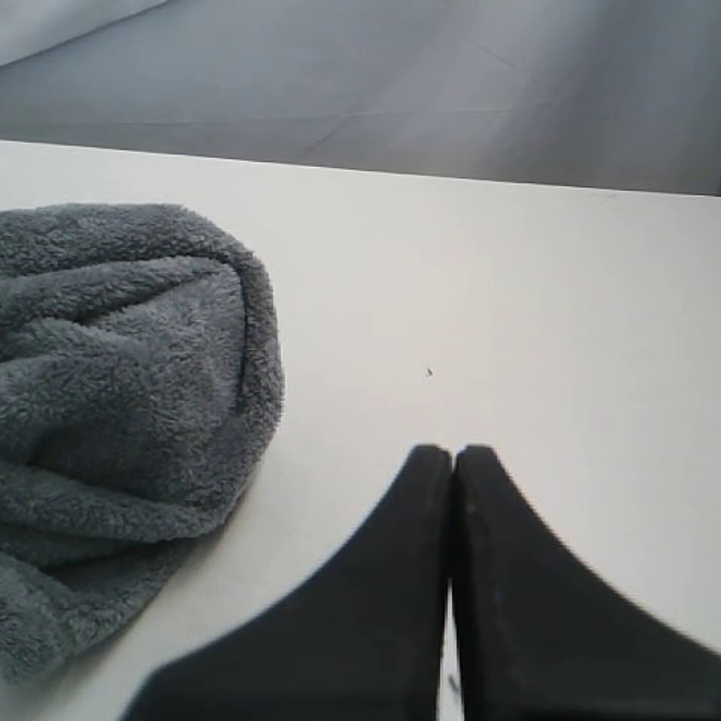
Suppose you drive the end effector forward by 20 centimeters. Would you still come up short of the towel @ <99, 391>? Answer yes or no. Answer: no
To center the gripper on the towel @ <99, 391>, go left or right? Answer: I'd say left.
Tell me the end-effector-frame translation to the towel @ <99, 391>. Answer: The gripper should go 11.3 centimeters to the left, 3.1 centimeters down and 12.3 centimeters forward.
